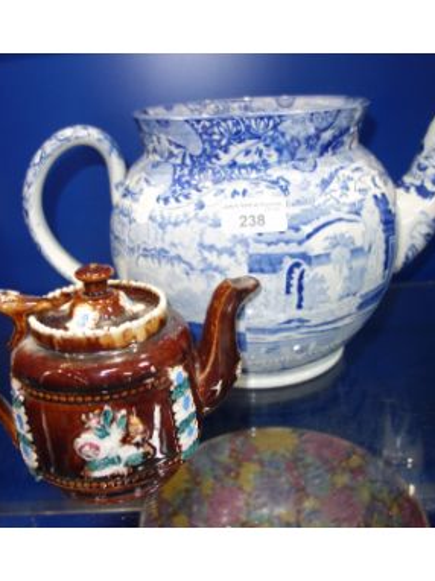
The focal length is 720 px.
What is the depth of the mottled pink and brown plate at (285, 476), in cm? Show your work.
Endpoints: (141, 513), (425, 513)
True size ~ 26.5 cm
Apparent size = 425 - 141 = 284 px
Distance = focal length * true size / apparent size = 720 * 26.5 / 284 = 67.2 cm
